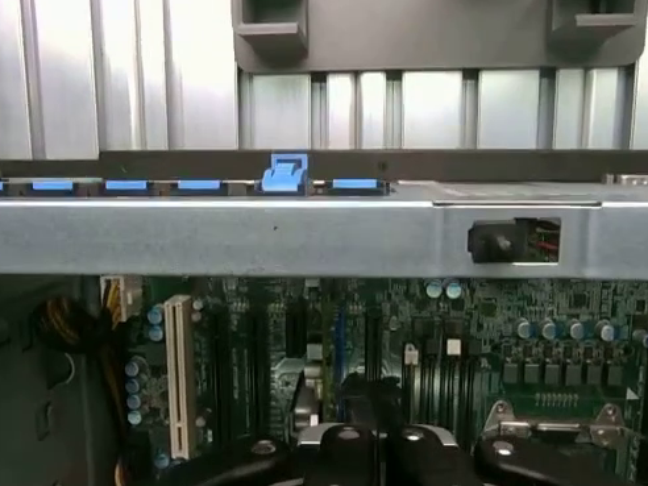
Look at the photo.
Pixel x=183, y=352 appears at a camera distance of 27 cm.
Pixel x=266, y=271 lies at roughly 12 cm from the camera.
Pixel x=378, y=270 has a depth from the camera of 11 cm.
The distance from the camera to pixel x=63, y=281 is 24 cm.
